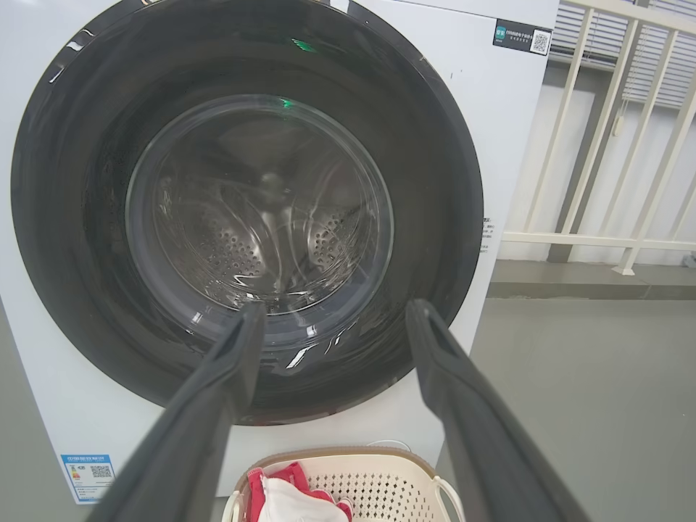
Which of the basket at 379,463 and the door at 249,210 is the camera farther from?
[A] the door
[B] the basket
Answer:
B
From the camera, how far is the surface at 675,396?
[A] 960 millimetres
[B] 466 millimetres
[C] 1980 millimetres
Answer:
A
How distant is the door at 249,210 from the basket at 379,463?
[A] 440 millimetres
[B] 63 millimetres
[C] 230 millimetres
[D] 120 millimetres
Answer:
A
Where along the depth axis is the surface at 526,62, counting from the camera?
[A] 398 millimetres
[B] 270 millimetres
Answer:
A
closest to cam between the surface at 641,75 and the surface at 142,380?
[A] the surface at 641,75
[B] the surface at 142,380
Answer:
B
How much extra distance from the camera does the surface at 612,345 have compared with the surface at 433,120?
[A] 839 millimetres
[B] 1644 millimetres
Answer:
A
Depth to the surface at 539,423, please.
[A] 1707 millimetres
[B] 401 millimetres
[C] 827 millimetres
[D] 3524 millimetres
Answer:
C
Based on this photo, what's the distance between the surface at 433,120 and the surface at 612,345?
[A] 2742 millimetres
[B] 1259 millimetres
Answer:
B
